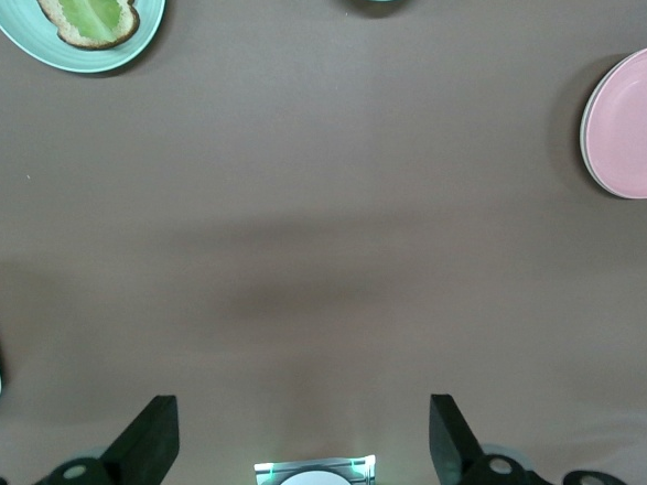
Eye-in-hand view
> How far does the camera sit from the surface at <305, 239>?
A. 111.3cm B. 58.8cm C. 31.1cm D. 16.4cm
B.
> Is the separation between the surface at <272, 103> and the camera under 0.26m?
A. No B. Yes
A.
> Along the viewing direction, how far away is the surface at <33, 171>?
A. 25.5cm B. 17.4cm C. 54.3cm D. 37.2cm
C.
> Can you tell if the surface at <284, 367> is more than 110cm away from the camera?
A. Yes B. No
B.
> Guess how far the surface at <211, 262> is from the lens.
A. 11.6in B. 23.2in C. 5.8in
B.
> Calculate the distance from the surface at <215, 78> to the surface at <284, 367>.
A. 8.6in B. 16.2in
B.
